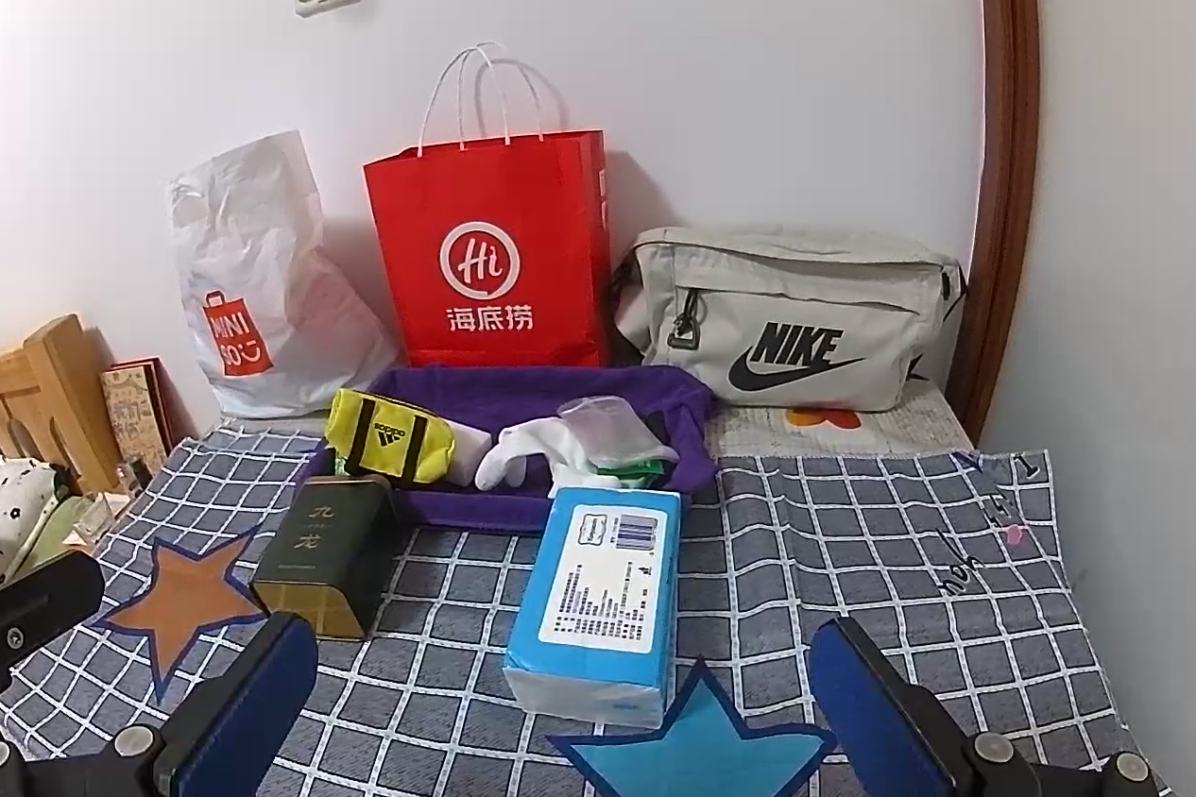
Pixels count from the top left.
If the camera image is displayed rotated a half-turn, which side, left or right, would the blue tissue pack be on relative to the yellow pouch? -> left
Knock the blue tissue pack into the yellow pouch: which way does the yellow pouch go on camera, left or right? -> left
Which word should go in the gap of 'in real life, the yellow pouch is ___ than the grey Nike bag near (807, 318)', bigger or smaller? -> smaller
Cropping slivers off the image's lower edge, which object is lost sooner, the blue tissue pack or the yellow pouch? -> the blue tissue pack
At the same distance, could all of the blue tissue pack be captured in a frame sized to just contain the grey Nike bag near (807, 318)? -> yes
